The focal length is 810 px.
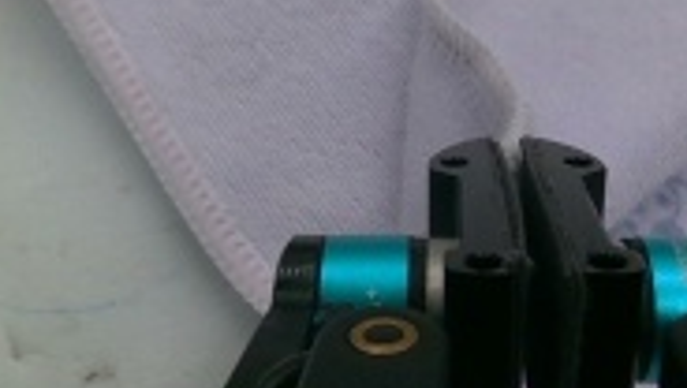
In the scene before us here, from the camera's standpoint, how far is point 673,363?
2.74 inches

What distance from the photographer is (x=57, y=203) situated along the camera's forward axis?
5.92 inches

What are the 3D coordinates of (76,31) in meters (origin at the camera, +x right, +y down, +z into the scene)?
(-0.049, -0.030, 0.156)

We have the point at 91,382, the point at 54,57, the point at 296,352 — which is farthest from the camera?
the point at 54,57

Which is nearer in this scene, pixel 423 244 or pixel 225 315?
pixel 423 244

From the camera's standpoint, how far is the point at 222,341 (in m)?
0.14

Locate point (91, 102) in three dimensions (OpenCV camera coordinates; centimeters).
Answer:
(-4.6, -1.7, 15.6)

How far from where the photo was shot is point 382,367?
69 millimetres

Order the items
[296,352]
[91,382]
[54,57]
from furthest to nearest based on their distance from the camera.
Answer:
[54,57], [91,382], [296,352]

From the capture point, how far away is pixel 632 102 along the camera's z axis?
0.484 feet

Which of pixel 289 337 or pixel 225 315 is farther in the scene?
pixel 225 315

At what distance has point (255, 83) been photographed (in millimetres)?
155

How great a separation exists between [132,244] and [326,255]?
6.8 centimetres

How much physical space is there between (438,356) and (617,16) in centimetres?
11.3

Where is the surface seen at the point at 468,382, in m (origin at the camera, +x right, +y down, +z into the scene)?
(0.013, 0.019, 0.082)

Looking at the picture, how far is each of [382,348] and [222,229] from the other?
70mm

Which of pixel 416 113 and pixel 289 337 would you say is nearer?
pixel 289 337

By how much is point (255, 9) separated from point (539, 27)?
0.06 meters

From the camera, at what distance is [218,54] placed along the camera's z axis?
0.519 ft

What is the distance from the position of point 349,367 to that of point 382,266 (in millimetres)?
18

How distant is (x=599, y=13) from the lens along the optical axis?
0.16 m

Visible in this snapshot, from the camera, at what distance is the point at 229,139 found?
0.481ft

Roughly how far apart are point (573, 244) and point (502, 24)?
0.09m
